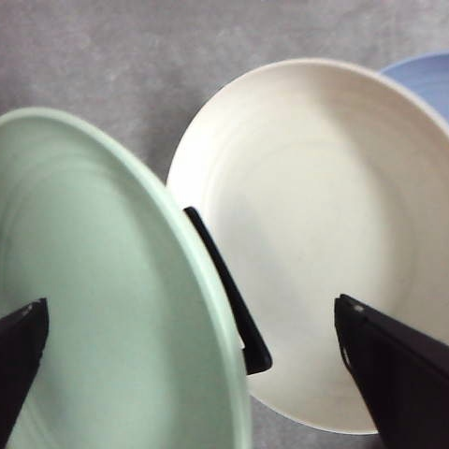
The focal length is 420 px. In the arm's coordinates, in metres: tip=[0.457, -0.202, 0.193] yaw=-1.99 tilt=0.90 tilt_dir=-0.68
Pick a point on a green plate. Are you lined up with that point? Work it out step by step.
Green plate: pixel (58, 217)
Spot straight below the gripper: (193, 311)
Error right in the image ≈ -0.046 m
Error up in the image ≈ 0.051 m
Image right, in the arm's axes = (cos(yaw), sin(yaw)) = (cos(-1.99), sin(-1.99)) = (-0.407, -0.913)
Image up, in the arm's axes = (-sin(yaw), cos(yaw)) = (0.913, -0.407)
Move = error right × image right + error up × image up = -0.046 × (-0.407, -0.913) + 0.051 × (0.913, -0.407) = (0.065, 0.021) m
New position = tip + move = (0.457, -0.202) + (0.065, 0.021) = (0.522, -0.181) m
Distance to move = √(0.065² + 0.021²) = 0.068 m
Lined up (within 0.02 m)? 0.068 ≥ 0.02, so no
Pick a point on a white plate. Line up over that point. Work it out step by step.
White plate: pixel (328, 181)
Spot straight below the gripper: (193, 311)
Error right in the image ≈ 0.091 m
Error up in the image ≈ 0.093 m
Image right, in the arm's axes = (cos(yaw), sin(yaw)) = (cos(-1.99), sin(-1.99)) = (-0.407, -0.913)
Image up, in the arm's axes = (-sin(yaw), cos(yaw)) = (0.913, -0.407)
Move = error right × image right + error up × image up = 0.091 × (-0.407, -0.913) + 0.093 × (0.913, -0.407) = (0.048, -0.121) m
New position = tip + move = (0.457, -0.202) + (0.048, -0.121) = (0.505, -0.323) m
Distance to move = √(0.048² + (-0.121)²) = 0.130 m
Lined up before the move (within 0.02 m)? 0.130 ≥ 0.02, so no
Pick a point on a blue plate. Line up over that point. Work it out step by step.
Blue plate: pixel (446, 79)
Spot straight below the gripper: (193, 311)
Error right in the image ≈ 0.206 m
Error up in the image ≈ 0.204 m
Image right, in the arm's axes = (cos(yaw), sin(yaw)) = (cos(-1.99), sin(-1.99)) = (-0.407, -0.913)
Image up, in the arm's axes = (-sin(yaw), cos(yaw)) = (0.913, -0.407)
Move = error right × image right + error up × image up = 0.206 × (-0.407, -0.913) + 0.204 × (0.913, -0.407) = (0.102, -0.271) m
New position = tip + move = (0.457, -0.202) + (0.102, -0.271) = (0.559, -0.473) m
Distance to move = √(0.102² + (-0.271)²) = 0.290 m
Lined up before the move (within 0.02 m)? 0.290 ≥ 0.02, so no
